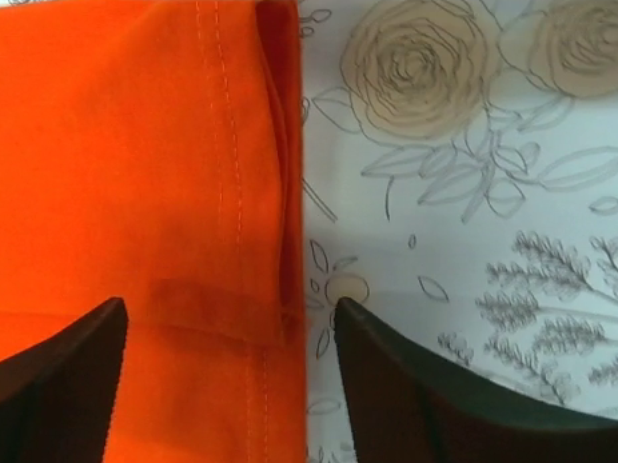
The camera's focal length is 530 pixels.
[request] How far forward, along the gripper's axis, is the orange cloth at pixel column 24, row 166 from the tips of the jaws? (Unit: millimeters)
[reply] 49
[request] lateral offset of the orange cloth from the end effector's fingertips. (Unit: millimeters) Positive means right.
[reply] -68
